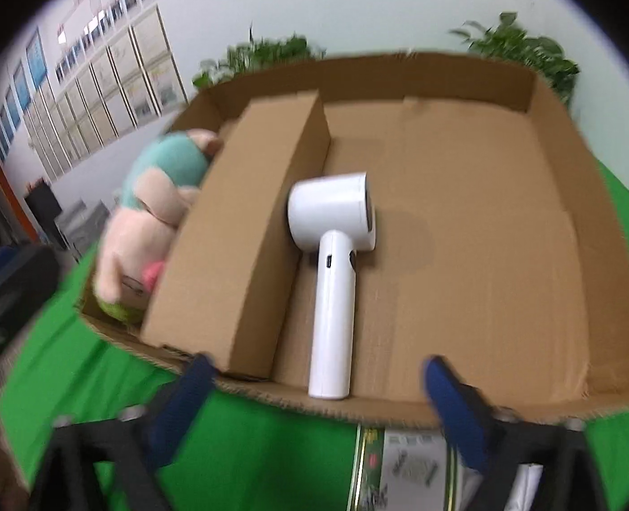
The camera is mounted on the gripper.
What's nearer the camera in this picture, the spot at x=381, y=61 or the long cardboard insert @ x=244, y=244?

long cardboard insert @ x=244, y=244

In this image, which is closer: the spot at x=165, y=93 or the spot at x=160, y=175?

spot at x=160, y=175

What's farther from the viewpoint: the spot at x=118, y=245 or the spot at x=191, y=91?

spot at x=191, y=91

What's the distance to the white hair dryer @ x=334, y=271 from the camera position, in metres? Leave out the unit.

0.182

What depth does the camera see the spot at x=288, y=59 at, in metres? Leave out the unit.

0.793

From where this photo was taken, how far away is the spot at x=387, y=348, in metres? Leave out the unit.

0.180

